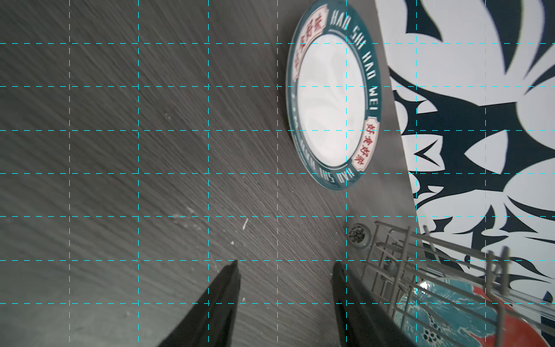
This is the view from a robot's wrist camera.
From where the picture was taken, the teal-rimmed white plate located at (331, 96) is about 9.4 in away.
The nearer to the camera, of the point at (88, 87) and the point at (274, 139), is the point at (88, 87).
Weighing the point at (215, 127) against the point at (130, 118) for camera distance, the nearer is the point at (130, 118).
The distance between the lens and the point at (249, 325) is 7.4 in.
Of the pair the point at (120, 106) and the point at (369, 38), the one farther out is the point at (369, 38).
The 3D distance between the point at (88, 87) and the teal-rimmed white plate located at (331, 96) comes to 8.5 in.
